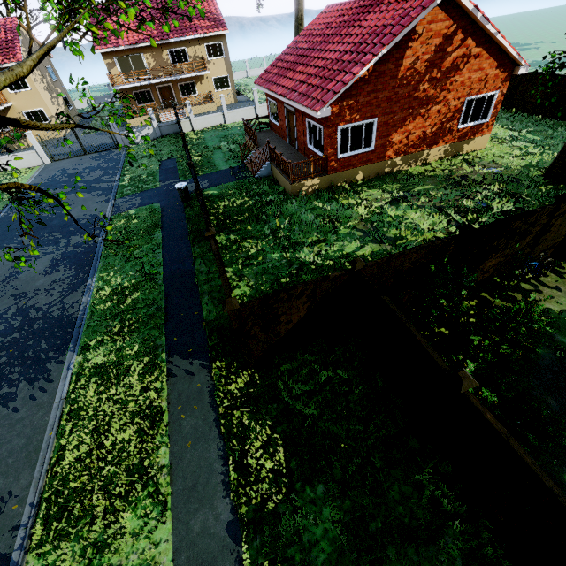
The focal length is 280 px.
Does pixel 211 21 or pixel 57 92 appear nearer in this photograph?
pixel 211 21

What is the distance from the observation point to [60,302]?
1081 cm

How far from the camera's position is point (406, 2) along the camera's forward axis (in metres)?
12.0

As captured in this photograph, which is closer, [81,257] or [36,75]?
[81,257]

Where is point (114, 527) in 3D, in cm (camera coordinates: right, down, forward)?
(-326, 474, 548)

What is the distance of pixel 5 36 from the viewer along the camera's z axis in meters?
27.7

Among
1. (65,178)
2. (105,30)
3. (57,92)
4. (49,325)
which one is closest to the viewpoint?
(105,30)

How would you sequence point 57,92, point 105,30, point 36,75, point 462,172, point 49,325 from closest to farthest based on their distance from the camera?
point 105,30
point 49,325
point 462,172
point 36,75
point 57,92

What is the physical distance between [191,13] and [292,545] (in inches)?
340

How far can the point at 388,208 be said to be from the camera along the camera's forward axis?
41.3ft

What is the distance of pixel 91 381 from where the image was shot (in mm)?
7980

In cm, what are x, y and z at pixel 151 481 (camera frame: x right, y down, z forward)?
(-279, 422, 602)

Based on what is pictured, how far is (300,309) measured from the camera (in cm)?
675

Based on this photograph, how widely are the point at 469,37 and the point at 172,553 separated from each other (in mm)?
19901

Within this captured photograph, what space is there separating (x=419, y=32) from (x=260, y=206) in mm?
9618

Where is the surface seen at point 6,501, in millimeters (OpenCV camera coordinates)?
(-5985, 4740, 6129)

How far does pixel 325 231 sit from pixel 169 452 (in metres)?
9.30

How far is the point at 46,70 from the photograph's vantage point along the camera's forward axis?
32500 mm

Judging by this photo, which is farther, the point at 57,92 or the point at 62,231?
the point at 57,92

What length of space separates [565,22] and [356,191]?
86.7 m

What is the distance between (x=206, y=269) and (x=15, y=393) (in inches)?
262

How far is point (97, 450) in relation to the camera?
6.62 meters

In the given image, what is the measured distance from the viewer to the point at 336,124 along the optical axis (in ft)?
41.9
